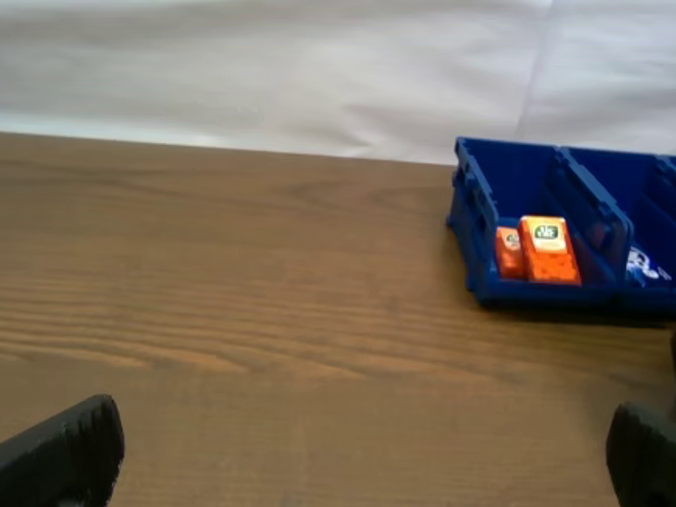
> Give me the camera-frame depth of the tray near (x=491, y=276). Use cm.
35.5 cm
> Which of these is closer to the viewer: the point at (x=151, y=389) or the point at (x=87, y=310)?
The point at (x=151, y=389)
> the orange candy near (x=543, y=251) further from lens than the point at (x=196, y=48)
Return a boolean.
False
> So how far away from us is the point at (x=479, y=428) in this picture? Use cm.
29.3 cm
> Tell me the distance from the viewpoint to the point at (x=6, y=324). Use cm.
33.8 cm
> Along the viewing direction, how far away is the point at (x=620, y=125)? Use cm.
57.6 cm
